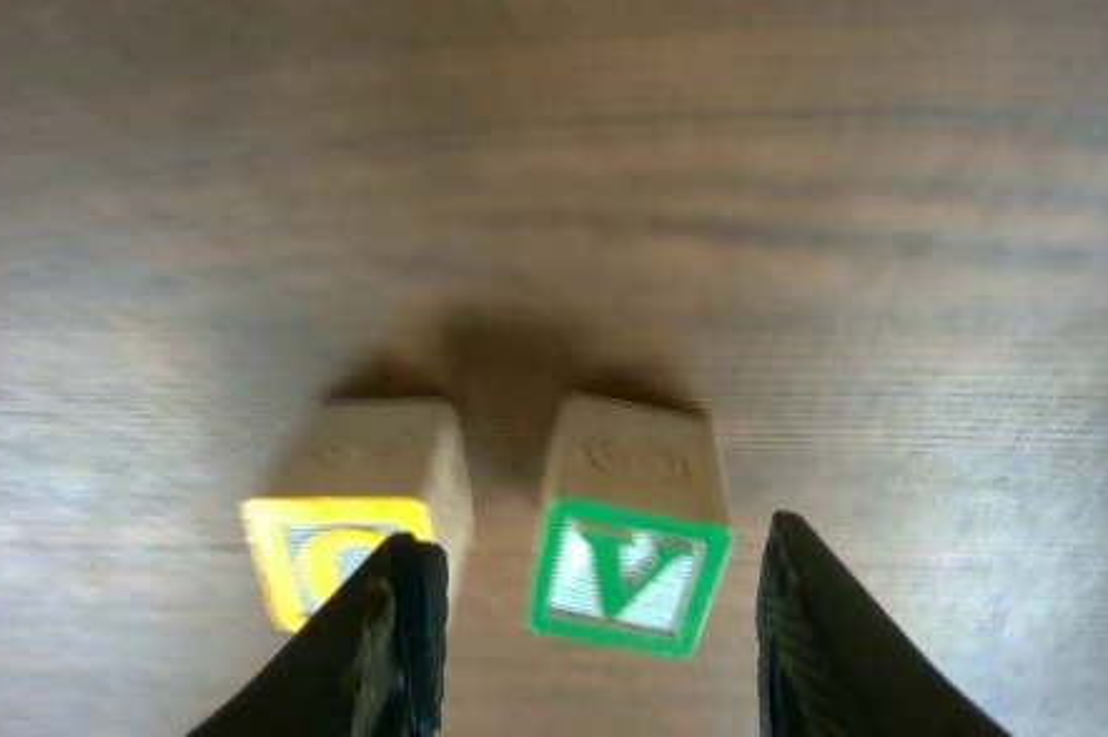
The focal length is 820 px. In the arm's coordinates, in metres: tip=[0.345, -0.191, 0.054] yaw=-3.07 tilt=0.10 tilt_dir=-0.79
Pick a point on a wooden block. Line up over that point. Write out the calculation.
Wooden block: pixel (635, 545)
Where the gripper would land: (590, 349)
Gap right in the picture ≈ 0.009 m
Gap up in the picture ≈ -0.020 m
Picture right, in the arm's axes = (cos(yaw), sin(yaw)) = (cos(-3.07), sin(-3.07)) = (-0.997, -0.072)
Picture up, in the arm's axes = (-sin(yaw), cos(yaw)) = (0.072, -0.997)
Move = gap right * picture right + gap up * picture up = 0.009 * (-0.997, -0.072) + (-0.020) * (0.072, -0.997) = (-0.010, 0.019) m
New position = tip + move = (0.345, -0.191) + (-0.010, 0.019) = (0.335, -0.172) m
Distance to move = sqrt((-0.010)^2 + 0.019^2) = 0.021 m
Already lined up (within 0.02 m)? 0.021 >= 0.02, so no
